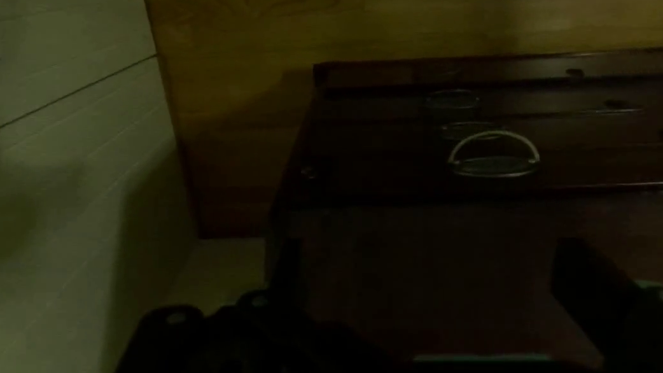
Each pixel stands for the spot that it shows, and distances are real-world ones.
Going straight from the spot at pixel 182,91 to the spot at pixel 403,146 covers 85 cm.
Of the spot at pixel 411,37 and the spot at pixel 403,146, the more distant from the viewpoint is the spot at pixel 411,37.
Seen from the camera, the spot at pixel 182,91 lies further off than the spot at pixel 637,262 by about 85 cm.
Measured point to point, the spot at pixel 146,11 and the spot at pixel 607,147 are 105 cm apart.
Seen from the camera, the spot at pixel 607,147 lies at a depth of 57 cm.
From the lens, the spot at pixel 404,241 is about 45 cm away.
